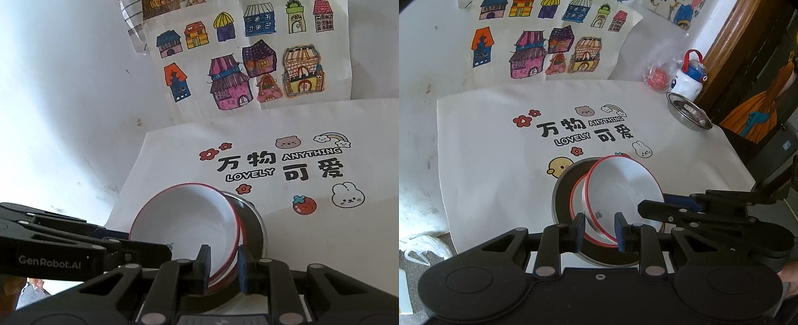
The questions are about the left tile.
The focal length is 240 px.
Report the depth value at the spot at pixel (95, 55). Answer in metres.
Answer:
0.434 m.
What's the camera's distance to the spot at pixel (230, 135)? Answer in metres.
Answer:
0.406 m.
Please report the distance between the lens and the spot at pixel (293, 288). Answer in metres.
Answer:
0.065 m.
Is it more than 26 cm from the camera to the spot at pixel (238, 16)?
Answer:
Yep.
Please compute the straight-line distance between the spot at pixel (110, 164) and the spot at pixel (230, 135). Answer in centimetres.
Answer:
36.8 cm.
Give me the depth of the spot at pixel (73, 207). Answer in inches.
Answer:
30.8 in.
